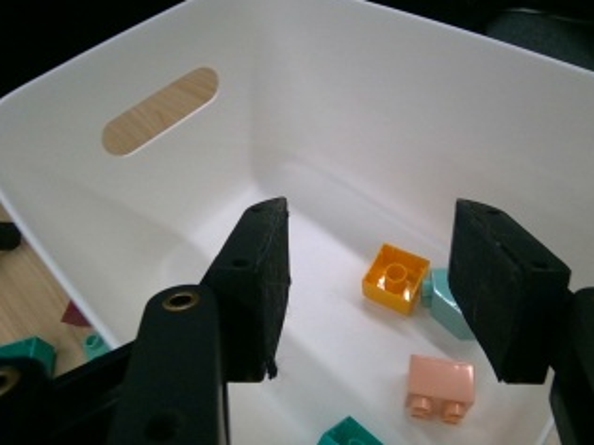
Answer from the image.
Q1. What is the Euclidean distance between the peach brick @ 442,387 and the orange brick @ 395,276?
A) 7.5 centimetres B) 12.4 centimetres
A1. A

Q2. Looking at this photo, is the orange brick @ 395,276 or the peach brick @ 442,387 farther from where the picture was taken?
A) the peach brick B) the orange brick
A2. B

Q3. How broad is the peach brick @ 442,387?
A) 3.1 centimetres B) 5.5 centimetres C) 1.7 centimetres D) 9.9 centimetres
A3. A

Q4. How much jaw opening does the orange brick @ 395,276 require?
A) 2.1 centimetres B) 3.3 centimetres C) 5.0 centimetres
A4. B

